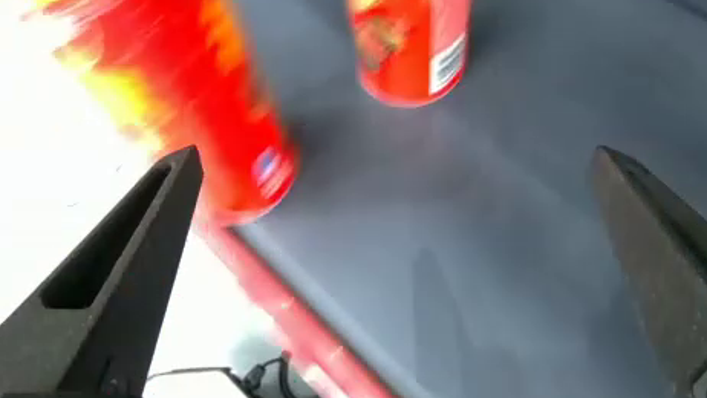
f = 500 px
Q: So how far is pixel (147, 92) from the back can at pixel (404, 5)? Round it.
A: 12 centimetres.
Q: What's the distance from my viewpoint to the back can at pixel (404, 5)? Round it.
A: 22 centimetres.
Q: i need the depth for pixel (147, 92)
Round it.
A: 16 centimetres.
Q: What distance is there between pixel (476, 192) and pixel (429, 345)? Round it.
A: 9 centimetres.
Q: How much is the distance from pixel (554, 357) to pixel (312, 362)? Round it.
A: 12 centimetres.
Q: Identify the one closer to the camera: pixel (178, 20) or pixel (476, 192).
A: Pixel (178, 20).
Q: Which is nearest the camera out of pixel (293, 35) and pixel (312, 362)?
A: Pixel (312, 362).
